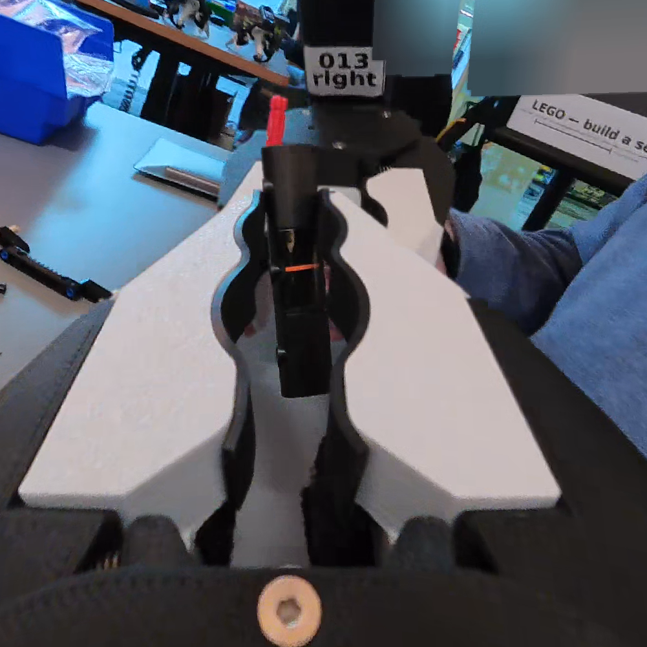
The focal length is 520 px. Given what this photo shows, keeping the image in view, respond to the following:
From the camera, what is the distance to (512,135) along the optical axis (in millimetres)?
690

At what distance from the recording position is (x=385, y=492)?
0.239 ft

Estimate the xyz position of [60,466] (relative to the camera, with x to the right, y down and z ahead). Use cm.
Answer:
(-3.4, 1.8, 6.8)

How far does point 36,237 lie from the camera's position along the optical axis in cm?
33.0

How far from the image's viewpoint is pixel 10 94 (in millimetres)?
411

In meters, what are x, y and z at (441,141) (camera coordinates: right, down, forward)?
(0.419, -0.658, 1.804)

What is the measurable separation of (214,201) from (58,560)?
0.483m

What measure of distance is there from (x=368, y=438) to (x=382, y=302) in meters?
0.029

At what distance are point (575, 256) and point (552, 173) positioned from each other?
0.348 metres

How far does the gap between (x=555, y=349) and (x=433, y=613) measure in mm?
244

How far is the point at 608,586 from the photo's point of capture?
6.1 cm

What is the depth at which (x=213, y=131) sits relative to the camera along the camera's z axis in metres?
1.970

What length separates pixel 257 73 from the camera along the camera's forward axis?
4.915 feet

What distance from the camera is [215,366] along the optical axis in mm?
81

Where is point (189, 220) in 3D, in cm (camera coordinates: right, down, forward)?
(-11.9, -9.4, 44.6)

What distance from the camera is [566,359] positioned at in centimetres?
26.2
